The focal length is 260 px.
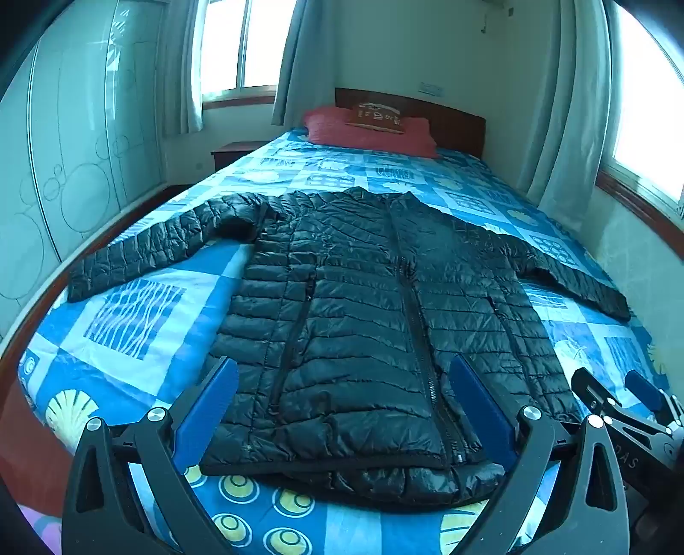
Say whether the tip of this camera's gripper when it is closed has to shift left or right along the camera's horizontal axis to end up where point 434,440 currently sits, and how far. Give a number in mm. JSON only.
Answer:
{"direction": "right", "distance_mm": 78}

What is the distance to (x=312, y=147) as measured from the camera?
1335mm

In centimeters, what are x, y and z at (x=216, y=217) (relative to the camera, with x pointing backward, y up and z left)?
(-49.0, 14.5, 26.9)

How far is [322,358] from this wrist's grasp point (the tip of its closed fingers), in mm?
148

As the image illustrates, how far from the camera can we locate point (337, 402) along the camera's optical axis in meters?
0.22

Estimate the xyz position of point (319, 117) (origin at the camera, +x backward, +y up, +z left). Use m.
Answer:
(-1.505, 1.147, 0.172)

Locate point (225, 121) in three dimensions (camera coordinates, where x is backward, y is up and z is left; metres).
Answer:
(-1.763, 1.418, 1.020)

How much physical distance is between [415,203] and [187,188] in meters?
2.46

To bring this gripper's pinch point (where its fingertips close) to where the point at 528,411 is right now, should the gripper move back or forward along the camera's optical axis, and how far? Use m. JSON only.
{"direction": "back", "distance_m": 0.067}

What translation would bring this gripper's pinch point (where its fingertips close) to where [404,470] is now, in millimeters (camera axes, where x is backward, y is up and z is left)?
(-38, -112, -48)

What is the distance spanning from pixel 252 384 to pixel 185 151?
258.0 centimetres

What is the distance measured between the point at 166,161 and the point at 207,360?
270.2 cm

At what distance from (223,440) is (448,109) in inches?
87.35

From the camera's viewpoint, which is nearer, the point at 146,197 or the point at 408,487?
the point at 408,487

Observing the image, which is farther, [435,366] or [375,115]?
[375,115]

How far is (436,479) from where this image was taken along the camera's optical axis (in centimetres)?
16.1

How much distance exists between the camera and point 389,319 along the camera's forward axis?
336 millimetres

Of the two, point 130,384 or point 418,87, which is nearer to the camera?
point 130,384

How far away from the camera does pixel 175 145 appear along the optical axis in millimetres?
1858

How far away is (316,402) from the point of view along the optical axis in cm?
22.2

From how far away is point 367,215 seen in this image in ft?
1.92

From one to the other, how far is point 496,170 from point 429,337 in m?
1.67

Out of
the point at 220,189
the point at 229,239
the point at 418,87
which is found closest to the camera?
the point at 229,239

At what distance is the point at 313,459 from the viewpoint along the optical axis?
0.587 ft

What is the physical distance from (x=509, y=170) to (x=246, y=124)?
6.597 ft

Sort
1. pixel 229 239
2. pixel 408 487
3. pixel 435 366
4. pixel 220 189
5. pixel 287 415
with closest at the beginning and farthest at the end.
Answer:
pixel 408 487
pixel 287 415
pixel 435 366
pixel 229 239
pixel 220 189

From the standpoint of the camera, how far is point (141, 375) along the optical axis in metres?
0.24
